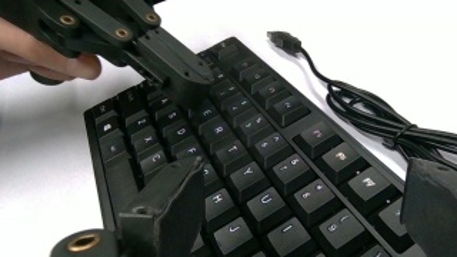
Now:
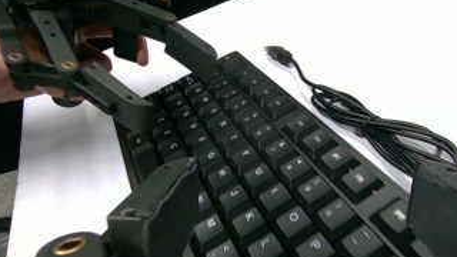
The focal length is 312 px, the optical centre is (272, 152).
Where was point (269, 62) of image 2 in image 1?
[272, 50]
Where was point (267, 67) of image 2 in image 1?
[271, 57]
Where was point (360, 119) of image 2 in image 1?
[392, 127]
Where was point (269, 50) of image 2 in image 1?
[272, 36]
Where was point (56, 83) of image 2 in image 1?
moved
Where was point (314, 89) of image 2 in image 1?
[330, 86]
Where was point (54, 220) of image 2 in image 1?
[6, 249]
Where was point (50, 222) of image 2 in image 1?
[0, 251]
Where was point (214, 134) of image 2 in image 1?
[208, 144]
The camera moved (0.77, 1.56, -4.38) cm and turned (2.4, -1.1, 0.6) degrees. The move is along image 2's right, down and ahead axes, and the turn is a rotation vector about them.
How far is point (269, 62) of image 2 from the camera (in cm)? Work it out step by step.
Same point in image 1: (272, 50)
Lens distortion: small
With the camera's turn undone = (272, 50) rotated by (-2.4, 1.1, -0.6) degrees = (277, 64)
Disparity in x = 277 - 269 = 8 px, too small to triangulate
Depth ≈ 30.7 cm
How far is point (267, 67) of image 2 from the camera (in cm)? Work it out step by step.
Same point in image 1: (271, 57)
Lens distortion: small
With the camera's turn undone = (271, 57) rotated by (-2.4, 1.1, -0.6) degrees = (276, 71)
Disparity in x = 276 - 267 = 9 px, too small to triangulate
Depth ≈ 30.1 cm
